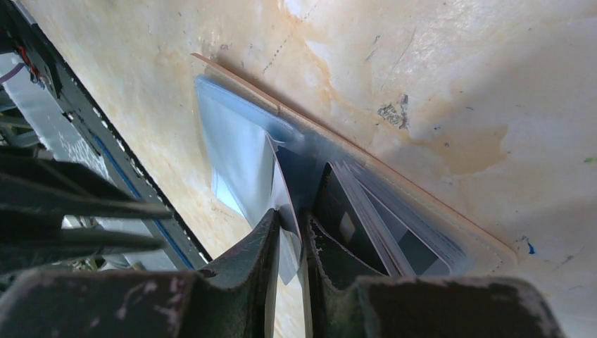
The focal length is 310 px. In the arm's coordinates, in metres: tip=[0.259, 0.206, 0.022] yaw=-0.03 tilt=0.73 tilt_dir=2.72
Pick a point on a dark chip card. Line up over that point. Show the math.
Dark chip card: at (345, 224)
Going straight down, the gripper lands at: (305, 201)
Error right in the picture ≈ 0.033 m
Error up in the picture ≈ 0.020 m (measured parallel to the ground, though from here the point appears below the landing spot)
Picture right, in the arm's axes = (cos(yaw), sin(yaw)) = (cos(-0.03), sin(-0.03)) = (1.000, -0.030)
Picture up, in the arm's axes = (-sin(yaw), cos(yaw)) = (0.030, 1.000)
Move = error right · picture right + error up · picture up = 0.033 · (1.000, -0.030) + 0.020 · (0.030, 1.000) = (0.034, 0.019) m
New position = tip + move = (0.259, 0.206) + (0.034, 0.019) = (0.293, 0.225) m
Length of the move = √(0.034² + 0.019²) = 0.039 m
Already lined up (within 0.02 m)? 0.039 ≥ 0.02, so no
